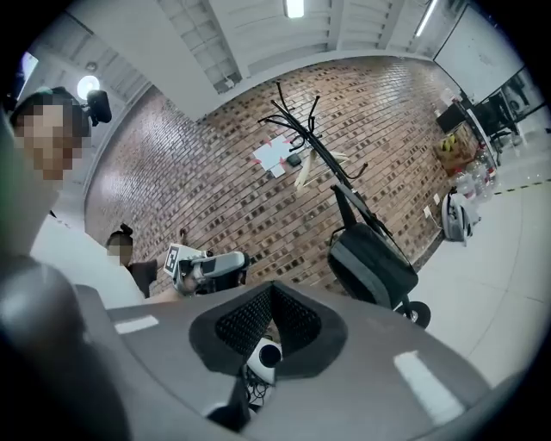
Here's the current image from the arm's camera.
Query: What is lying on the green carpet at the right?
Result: The floor there is pale and shiny, not green carpet.
Query: From this vantage point, how far off is the rack at (314, 147)? Round it.
Result: ~25 inches
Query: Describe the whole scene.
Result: The camera looks past a grey gripper with dark, textured fingers into a room with a patterned brick wall and a white ceiling with lights. A black coat rack with a dark bag hanging from it stands near the middle, and two people with blurred-out faces are at the left. On the right, a pale shiny floor has a light-coloured bag, clear bottles and a box of items along the wall.
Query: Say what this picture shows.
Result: A wide-angle view over a gripper shows a room with a brick wall, a black coat rack holding a dark bag, and two people at the left.
